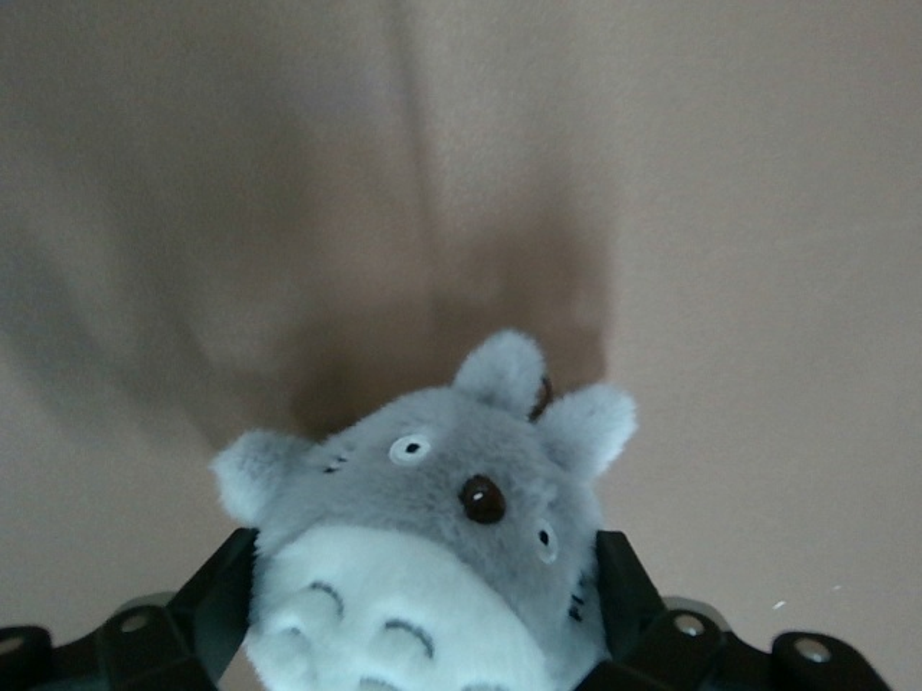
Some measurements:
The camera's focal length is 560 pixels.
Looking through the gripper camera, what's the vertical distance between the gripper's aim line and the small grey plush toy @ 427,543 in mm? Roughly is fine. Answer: 28 mm up relative to the gripper axis.
